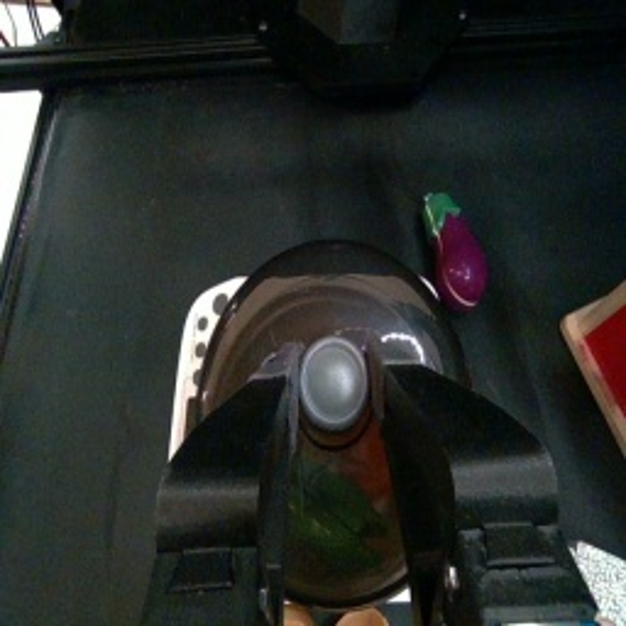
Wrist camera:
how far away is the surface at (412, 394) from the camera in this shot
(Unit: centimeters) 9.8
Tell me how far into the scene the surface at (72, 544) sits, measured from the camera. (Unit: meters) 0.246
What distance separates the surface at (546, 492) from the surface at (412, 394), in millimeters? 34
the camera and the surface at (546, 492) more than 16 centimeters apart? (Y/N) N
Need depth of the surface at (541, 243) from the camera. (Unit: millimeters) 325
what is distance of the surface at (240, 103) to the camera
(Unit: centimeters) 38.1
